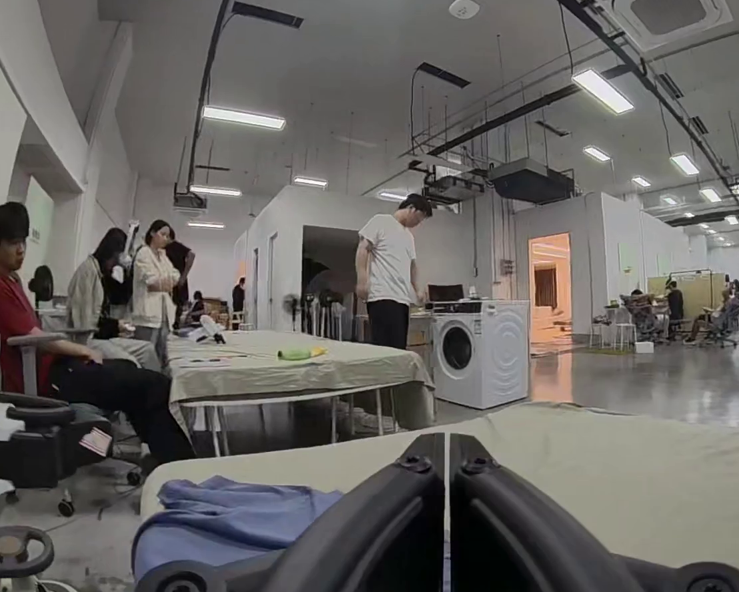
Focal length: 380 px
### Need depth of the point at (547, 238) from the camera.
768 cm

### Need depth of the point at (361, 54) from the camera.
600 cm

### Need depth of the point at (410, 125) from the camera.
848 cm

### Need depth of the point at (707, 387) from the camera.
250 cm

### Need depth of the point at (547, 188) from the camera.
694 cm

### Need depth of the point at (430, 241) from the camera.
832 cm

